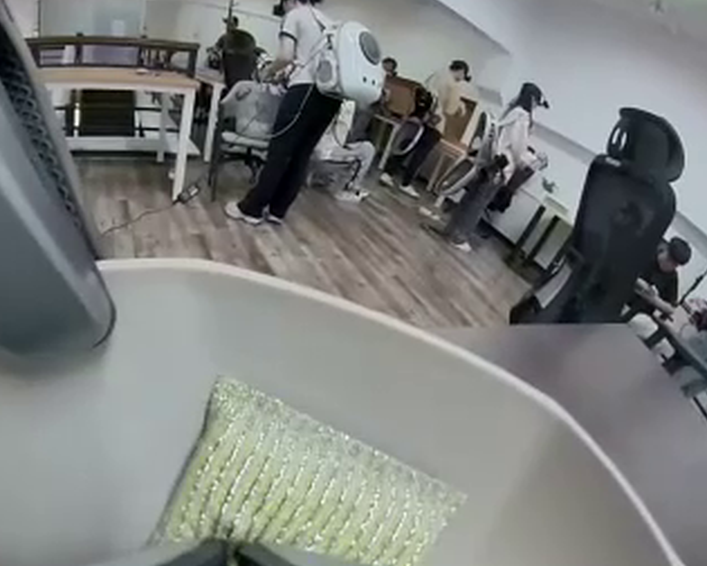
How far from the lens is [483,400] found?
0.103m

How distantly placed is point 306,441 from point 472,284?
9.937 feet

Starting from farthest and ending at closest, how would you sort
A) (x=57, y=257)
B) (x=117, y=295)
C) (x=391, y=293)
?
(x=391, y=293)
(x=117, y=295)
(x=57, y=257)

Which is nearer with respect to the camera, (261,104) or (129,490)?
(129,490)

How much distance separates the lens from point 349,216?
9.901 ft

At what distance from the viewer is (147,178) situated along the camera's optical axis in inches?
87.99

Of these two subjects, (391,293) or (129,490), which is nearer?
(129,490)

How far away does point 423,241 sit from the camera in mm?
3301

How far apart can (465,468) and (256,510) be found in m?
0.072

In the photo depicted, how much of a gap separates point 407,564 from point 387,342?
83 mm

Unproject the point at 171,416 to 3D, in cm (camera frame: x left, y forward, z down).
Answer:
(5.8, 9.5, 4.3)

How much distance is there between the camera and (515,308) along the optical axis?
1.401 metres

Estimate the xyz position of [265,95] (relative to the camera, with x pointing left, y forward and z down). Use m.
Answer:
(0.490, 2.180, -1.253)

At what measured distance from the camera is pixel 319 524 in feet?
0.318

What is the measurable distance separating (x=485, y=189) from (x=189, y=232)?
3079 mm

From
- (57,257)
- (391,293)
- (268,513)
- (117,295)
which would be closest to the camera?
(57,257)

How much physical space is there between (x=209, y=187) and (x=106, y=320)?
2665 millimetres

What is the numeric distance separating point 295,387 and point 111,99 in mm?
3527

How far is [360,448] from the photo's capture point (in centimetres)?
11.4

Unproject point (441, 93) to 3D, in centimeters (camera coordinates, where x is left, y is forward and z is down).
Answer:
(-121.3, 453.2, -242.0)

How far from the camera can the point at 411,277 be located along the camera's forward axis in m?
2.517

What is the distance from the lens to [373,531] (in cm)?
10.0
